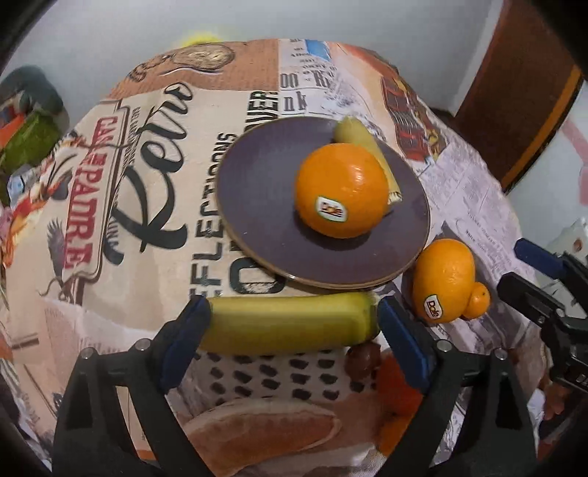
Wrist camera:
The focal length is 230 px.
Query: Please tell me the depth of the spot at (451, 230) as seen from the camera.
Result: 20 centimetres
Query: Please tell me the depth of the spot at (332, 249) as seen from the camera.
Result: 17 centimetres
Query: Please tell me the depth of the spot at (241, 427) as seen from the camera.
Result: 9 centimetres
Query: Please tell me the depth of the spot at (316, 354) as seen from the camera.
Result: 13 centimetres
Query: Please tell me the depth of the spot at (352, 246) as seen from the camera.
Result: 17 centimetres
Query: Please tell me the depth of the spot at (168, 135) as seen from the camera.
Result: 22 centimetres
